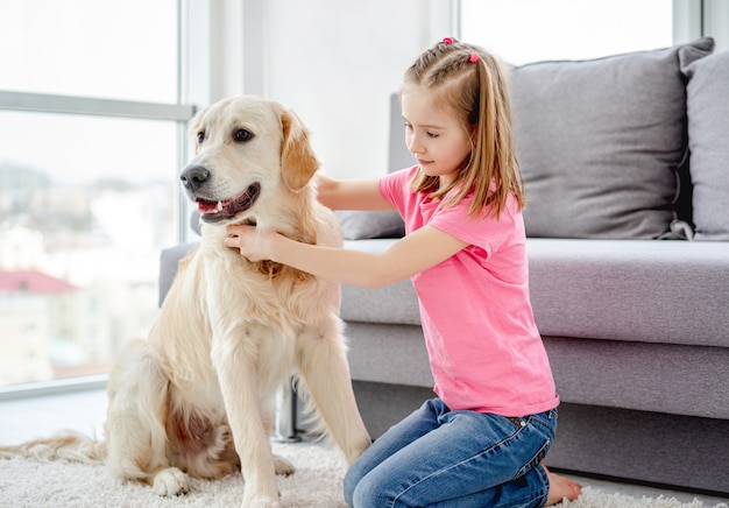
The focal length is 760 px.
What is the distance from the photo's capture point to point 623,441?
1858 millimetres

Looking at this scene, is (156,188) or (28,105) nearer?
(28,105)

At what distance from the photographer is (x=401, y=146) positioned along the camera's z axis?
2957mm

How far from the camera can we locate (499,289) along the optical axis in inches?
61.9

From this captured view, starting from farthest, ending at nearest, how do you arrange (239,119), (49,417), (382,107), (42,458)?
(382,107), (49,417), (42,458), (239,119)

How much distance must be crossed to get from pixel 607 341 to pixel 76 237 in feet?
8.63

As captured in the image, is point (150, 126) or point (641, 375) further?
point (150, 126)

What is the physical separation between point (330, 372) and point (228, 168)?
20.4 inches

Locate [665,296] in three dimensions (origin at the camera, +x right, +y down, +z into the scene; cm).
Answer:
(66, 9, 168)

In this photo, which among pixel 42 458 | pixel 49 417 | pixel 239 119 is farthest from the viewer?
pixel 49 417

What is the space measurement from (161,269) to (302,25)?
1700mm

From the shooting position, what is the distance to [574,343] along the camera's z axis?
72.3 inches

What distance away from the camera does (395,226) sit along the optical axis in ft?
8.72

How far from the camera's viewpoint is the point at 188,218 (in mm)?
3885

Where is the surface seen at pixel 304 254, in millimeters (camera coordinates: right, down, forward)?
(-124, 1, 1576)

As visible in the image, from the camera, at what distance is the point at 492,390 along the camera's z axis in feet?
5.07

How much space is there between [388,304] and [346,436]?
44 centimetres

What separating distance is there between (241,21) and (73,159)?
3.37 ft

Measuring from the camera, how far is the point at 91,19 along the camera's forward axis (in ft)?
11.8

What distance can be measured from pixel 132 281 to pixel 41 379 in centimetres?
64

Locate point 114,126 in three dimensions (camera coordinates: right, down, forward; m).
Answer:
(-1.19, -0.61, 3.63)

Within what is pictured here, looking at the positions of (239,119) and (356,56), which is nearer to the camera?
(239,119)

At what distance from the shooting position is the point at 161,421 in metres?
1.85
